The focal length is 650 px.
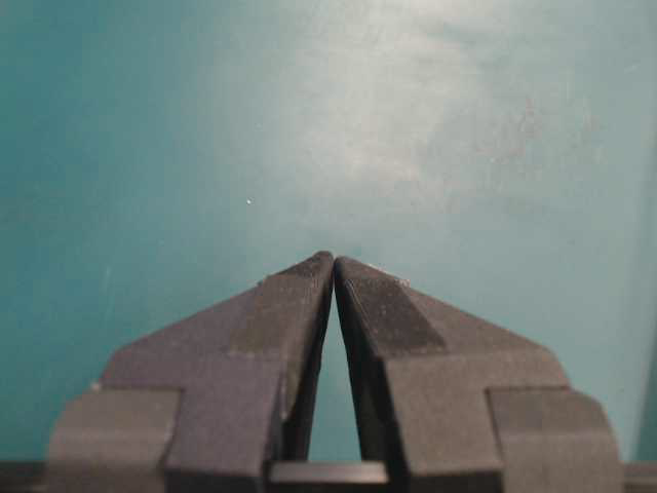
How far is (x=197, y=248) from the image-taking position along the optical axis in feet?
0.69

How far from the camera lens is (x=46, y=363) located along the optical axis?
18.7 centimetres

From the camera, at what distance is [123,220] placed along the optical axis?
0.21 meters

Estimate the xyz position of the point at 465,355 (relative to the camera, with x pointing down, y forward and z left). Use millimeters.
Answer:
(16, 89, -20)

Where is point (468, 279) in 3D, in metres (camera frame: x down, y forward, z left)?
(0.012, 0.208, -0.048)

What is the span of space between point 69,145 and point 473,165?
145 mm

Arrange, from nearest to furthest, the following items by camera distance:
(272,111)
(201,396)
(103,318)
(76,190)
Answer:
(201,396) < (103,318) < (76,190) < (272,111)

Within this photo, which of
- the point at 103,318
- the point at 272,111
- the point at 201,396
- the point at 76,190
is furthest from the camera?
the point at 272,111

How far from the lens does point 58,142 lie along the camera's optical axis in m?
0.23

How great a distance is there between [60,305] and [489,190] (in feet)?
0.48

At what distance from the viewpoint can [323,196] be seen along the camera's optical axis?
22.4cm

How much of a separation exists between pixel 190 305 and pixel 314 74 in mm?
111

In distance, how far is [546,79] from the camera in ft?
0.86

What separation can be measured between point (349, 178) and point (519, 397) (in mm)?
158

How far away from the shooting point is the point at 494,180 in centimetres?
23.3

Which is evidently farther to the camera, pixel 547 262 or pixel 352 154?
pixel 352 154

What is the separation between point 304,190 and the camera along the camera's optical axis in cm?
22.6

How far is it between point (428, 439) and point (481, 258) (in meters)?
0.14

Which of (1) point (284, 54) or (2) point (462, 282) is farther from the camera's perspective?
(1) point (284, 54)

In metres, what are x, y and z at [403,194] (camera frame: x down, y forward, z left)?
(-0.017, 0.227, -0.030)

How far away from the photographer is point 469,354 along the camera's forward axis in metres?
0.09

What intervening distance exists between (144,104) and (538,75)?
0.515 feet

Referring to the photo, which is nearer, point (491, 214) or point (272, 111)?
point (491, 214)
